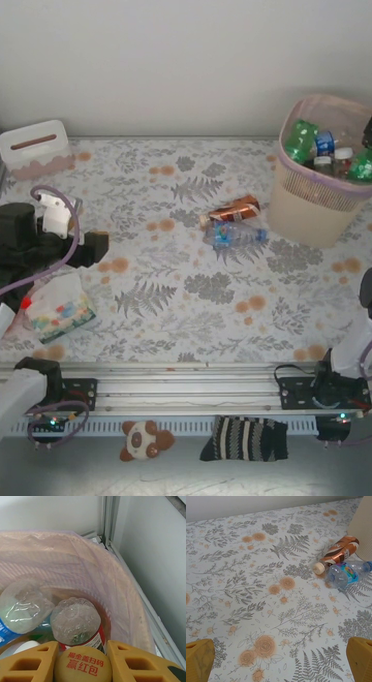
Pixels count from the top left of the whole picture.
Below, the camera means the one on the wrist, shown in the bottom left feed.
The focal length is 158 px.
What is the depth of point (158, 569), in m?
0.461
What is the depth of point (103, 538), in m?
0.522
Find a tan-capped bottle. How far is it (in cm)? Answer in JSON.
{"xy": [82, 669], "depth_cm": 7.0}
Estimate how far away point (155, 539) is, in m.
0.417
